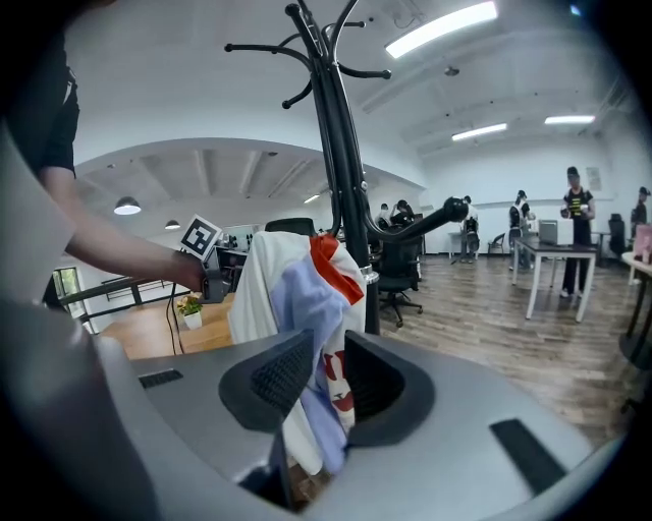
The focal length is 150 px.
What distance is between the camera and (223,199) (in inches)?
207.84

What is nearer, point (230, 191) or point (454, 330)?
point (454, 330)

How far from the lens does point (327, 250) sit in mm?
183

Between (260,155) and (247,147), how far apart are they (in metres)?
2.713

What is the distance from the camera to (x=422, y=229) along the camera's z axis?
0.420 ft

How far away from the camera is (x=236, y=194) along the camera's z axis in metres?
5.549

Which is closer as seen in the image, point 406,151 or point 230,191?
point 406,151

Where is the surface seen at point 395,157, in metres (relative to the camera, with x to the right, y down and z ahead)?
(1.472, -2.225, 2.855)

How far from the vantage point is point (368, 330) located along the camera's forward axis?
22.2 cm

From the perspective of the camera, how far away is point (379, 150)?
2.501 m

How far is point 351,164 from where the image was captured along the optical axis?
189 mm

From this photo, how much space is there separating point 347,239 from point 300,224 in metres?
0.704

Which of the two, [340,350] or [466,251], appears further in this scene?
[466,251]

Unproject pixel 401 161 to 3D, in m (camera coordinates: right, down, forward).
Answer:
(1.695, -2.255, 3.013)

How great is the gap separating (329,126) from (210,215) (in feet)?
22.561

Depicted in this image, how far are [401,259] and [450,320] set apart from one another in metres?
0.927

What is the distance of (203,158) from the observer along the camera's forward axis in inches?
114.66
